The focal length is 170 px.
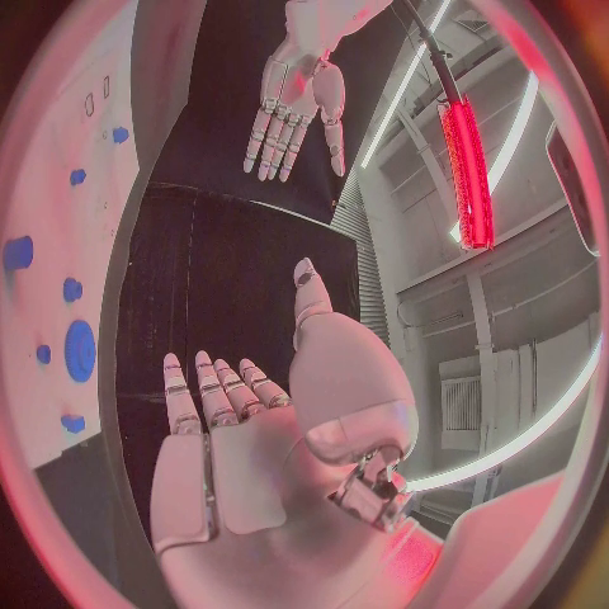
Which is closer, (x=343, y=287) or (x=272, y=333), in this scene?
(x=272, y=333)

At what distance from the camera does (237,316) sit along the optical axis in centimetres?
79.8

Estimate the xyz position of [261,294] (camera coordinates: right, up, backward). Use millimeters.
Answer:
(-191, 39, -870)

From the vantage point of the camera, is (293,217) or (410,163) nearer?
(293,217)

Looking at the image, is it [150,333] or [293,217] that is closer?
[150,333]

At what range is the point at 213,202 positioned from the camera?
82.5cm

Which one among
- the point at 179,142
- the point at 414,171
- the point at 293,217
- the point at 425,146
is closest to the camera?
the point at 179,142

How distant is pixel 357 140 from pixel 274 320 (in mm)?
1136

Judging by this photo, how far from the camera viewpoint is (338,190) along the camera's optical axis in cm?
119.5

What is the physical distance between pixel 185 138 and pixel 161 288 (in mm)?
610

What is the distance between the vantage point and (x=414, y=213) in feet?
6.599

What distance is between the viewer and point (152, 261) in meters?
0.646

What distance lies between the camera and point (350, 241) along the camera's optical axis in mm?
1216

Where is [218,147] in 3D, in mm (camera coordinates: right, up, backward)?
(-422, 659, -702)

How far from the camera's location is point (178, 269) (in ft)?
2.298

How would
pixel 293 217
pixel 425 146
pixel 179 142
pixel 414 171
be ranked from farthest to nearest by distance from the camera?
pixel 414 171 → pixel 425 146 → pixel 293 217 → pixel 179 142

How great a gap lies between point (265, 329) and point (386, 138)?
3231 millimetres

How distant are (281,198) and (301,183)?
6.32 inches

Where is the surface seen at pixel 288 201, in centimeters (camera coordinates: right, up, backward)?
(-7.4, 57.3, -110.8)

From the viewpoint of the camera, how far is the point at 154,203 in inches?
26.03

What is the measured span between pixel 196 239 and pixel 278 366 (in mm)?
665

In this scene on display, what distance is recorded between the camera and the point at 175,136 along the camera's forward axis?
0.557m

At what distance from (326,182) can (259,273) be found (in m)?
0.741
